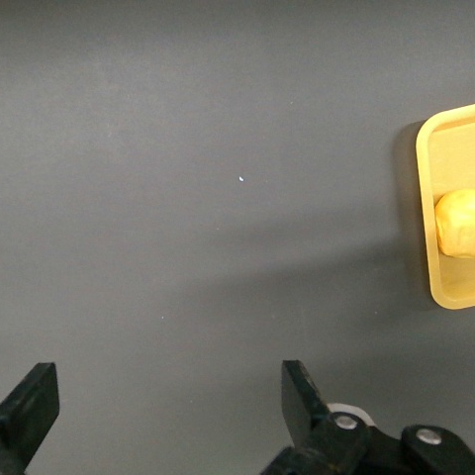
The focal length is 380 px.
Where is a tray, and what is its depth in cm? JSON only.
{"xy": [461, 142], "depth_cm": 49.2}
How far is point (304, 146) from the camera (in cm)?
49.9
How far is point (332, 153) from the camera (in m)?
0.500
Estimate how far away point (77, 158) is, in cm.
50.5
